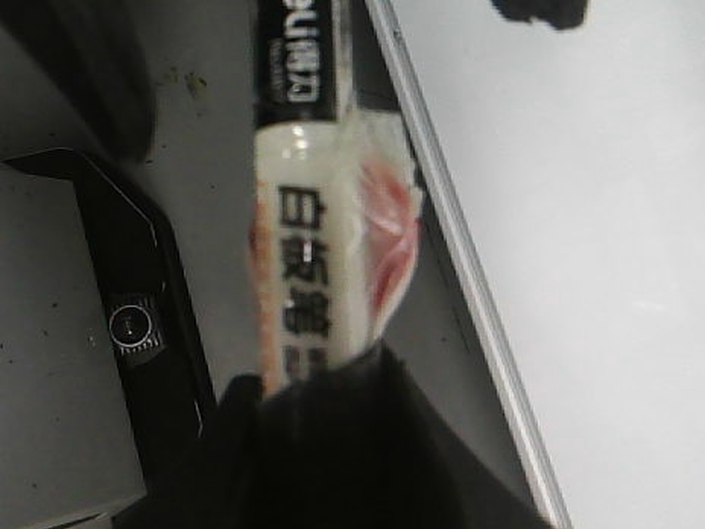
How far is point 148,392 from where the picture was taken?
0.92 metres

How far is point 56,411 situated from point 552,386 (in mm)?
486

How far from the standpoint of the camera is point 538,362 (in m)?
0.41

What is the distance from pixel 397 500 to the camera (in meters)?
0.09

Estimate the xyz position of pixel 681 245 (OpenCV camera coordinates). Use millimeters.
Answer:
(146, -9, 344)

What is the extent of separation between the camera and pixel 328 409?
10.2 centimetres

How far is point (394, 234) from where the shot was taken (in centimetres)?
11.9

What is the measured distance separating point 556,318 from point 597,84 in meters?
0.12

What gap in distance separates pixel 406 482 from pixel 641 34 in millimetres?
311

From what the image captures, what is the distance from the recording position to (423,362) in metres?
1.12

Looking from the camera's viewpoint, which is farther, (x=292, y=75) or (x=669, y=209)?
(x=669, y=209)

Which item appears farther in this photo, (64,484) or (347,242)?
(64,484)

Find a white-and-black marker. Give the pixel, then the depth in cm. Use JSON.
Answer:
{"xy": [303, 107], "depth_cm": 10.8}

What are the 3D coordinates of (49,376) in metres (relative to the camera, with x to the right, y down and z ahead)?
(-0.286, 0.105, 0.701)

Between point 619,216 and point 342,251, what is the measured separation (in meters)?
0.29

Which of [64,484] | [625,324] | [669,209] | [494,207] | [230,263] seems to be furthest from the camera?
[230,263]

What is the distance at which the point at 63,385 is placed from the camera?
72.3 centimetres

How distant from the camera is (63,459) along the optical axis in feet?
2.25
